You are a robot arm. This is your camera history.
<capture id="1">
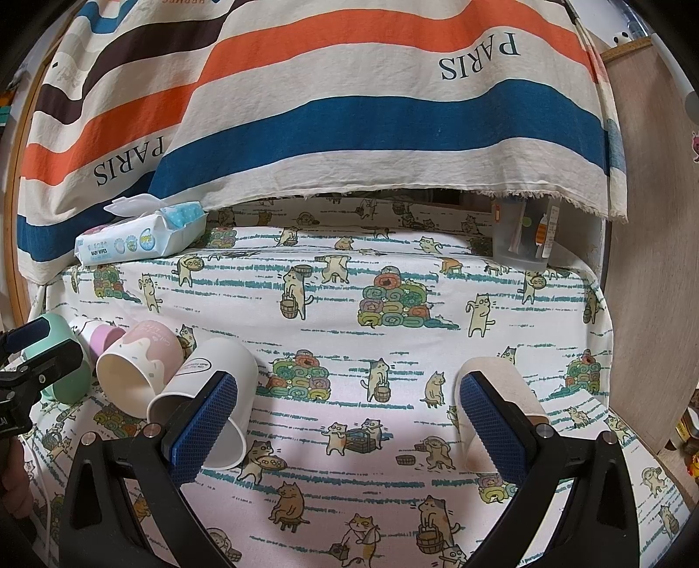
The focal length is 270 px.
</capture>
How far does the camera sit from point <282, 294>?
26.5 centimetres
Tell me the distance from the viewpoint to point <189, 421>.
7.0 centimetres
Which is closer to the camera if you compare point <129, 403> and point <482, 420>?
Point <482, 420>
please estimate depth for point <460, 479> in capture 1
17.0 centimetres
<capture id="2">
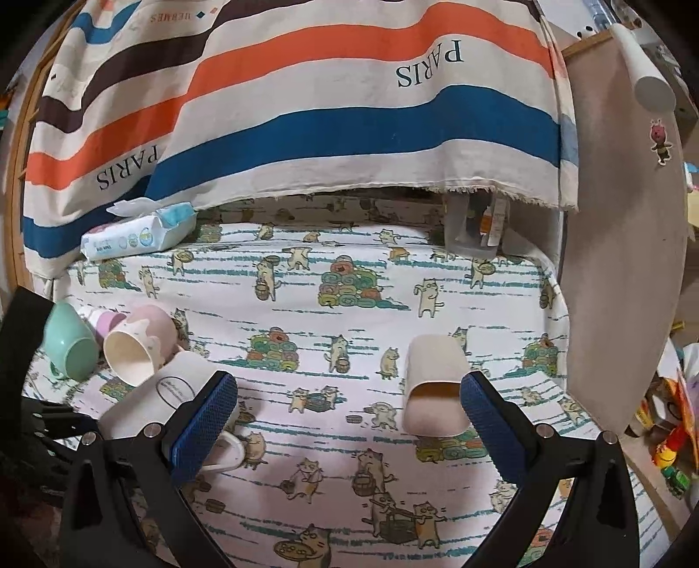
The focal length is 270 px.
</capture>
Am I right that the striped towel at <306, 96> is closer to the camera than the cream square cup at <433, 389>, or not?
No
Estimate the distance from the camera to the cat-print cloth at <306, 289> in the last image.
31.8 centimetres
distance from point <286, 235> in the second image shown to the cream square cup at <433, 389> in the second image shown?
28.8 centimetres
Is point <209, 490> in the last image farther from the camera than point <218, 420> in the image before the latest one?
Yes
